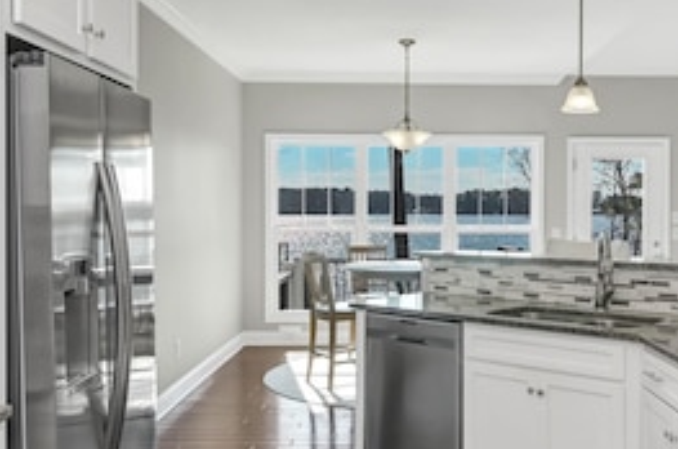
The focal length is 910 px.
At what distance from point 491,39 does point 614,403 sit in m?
4.30

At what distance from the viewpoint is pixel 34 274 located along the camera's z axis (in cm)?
232

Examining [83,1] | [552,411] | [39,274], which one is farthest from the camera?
[552,411]

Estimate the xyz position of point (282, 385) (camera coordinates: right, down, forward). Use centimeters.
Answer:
(-41, 120, 685)

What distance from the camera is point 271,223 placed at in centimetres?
911

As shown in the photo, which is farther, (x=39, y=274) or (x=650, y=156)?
(x=650, y=156)

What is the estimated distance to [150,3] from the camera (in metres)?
5.80

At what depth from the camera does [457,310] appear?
4209mm

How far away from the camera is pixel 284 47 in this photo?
7703 millimetres

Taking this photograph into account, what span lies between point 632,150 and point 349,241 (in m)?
2.98

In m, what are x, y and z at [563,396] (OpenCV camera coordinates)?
(0.90, 0.69, 3.57)

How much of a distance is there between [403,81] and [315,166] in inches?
48.0

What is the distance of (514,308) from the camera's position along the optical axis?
14.3 ft

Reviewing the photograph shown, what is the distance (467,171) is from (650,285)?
17.2 ft

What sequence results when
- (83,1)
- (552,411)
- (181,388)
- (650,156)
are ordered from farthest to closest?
(650,156) > (181,388) > (552,411) > (83,1)

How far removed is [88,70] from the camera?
2667 millimetres

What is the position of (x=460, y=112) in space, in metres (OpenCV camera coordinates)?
(1.23, -1.12, 9.09)

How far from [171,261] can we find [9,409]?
12.9ft

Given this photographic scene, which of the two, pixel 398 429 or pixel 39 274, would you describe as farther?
pixel 398 429

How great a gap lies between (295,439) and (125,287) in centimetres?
291

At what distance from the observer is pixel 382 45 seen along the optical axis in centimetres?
750

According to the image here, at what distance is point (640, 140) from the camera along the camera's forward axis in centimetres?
884

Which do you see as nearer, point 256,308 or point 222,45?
point 222,45
